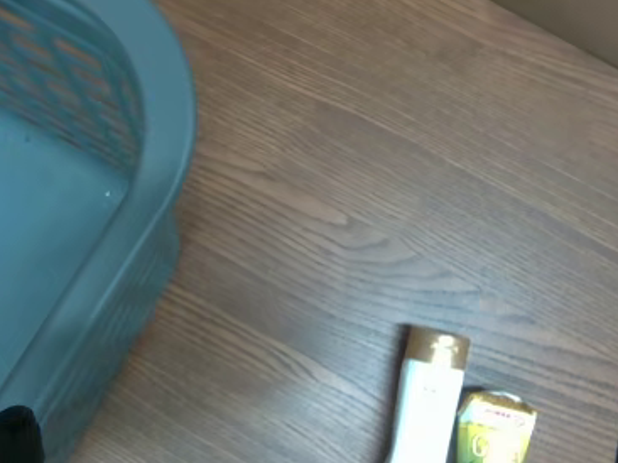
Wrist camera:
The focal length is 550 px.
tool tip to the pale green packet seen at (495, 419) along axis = 0.247 meters
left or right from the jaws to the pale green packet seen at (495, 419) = Right
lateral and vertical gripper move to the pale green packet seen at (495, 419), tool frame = Right by 0.134 meters, down by 0.232 meters
